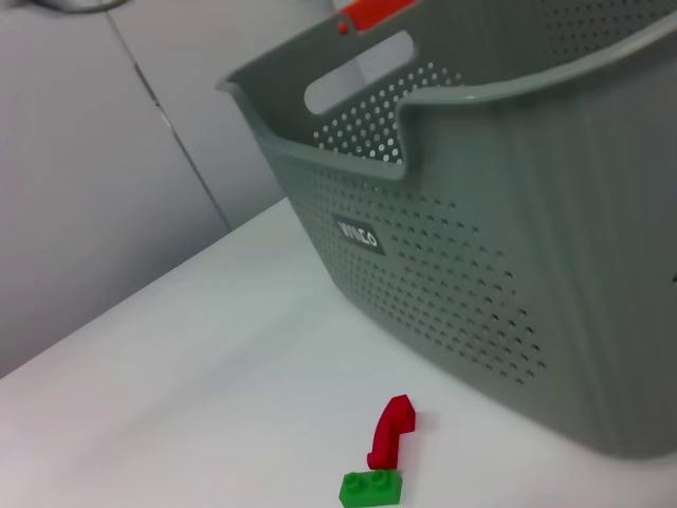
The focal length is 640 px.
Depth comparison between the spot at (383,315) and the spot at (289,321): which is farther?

The spot at (289,321) is the more distant one.

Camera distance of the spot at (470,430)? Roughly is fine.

36 cm.

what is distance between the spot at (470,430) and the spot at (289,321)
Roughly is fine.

The distance is about 22 cm.

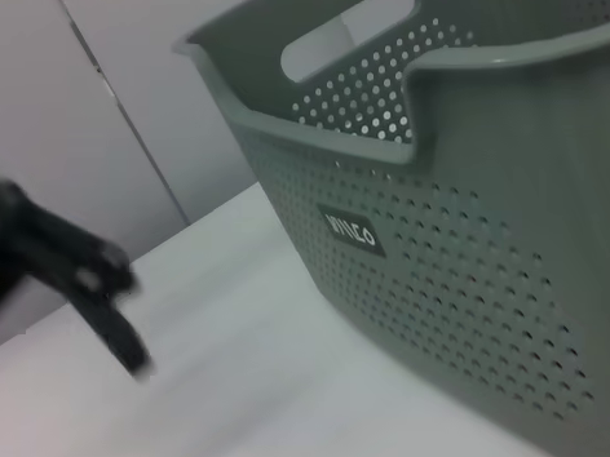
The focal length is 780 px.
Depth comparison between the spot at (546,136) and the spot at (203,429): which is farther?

The spot at (203,429) is the more distant one.

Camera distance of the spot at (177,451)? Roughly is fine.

47 cm.

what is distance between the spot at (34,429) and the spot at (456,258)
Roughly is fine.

The distance is about 39 cm.

